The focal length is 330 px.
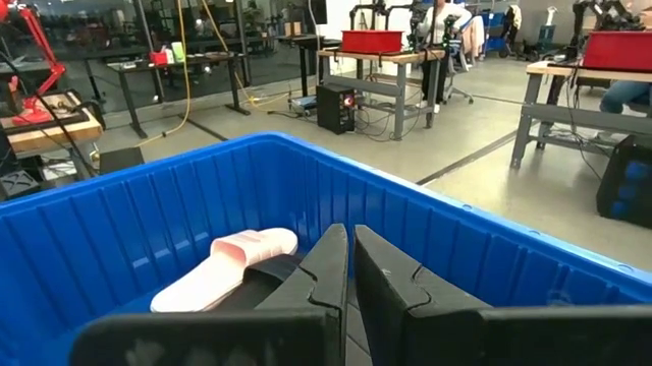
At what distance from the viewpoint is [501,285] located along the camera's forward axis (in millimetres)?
314

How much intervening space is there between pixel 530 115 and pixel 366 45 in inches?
67.93

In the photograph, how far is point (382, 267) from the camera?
0.074 meters

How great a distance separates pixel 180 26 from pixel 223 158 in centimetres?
476.7

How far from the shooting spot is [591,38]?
7.120 feet

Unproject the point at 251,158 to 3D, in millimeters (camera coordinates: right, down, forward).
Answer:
(-120, -37, 542)

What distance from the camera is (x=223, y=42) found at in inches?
190.81

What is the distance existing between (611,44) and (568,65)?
0.916ft

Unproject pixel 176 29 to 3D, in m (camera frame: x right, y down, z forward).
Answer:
(-2.004, -2.044, 4.475)

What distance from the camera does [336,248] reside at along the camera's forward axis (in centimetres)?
8.6

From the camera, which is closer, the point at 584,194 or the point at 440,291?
the point at 440,291

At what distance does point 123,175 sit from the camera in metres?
0.429

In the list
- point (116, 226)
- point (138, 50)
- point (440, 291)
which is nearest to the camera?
point (440, 291)

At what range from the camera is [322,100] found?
387.0 centimetres

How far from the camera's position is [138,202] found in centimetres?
44.3

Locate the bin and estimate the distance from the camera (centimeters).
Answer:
[153,220], 46.2 centimeters

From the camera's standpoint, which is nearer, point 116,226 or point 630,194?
point 116,226

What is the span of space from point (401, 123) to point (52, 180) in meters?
2.979
